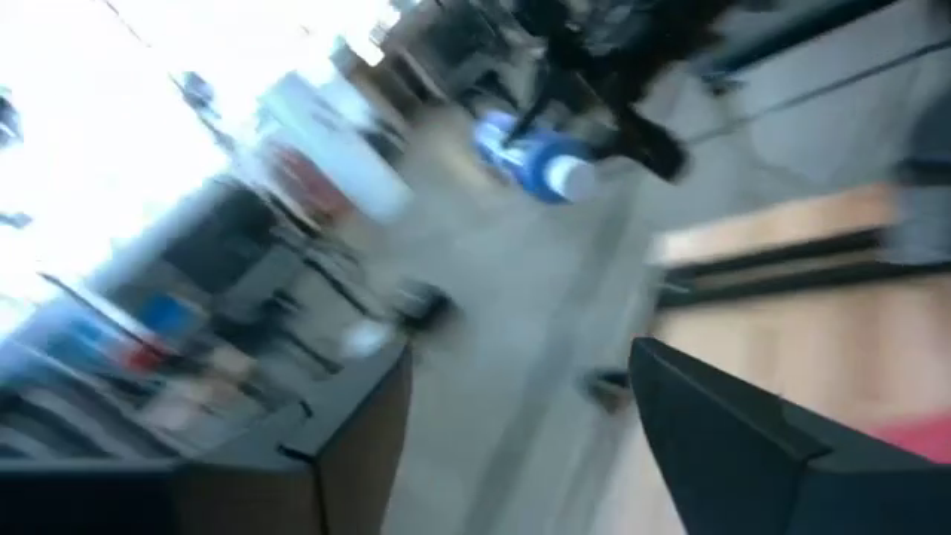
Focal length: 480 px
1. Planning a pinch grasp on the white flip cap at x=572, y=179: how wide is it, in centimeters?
Approximately 4.0cm.
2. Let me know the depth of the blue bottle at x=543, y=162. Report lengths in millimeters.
Roughly 354mm.
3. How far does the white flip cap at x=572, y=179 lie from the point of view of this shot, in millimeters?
Estimated at 336mm.
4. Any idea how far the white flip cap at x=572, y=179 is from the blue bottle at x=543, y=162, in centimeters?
That's roughly 3.0cm.
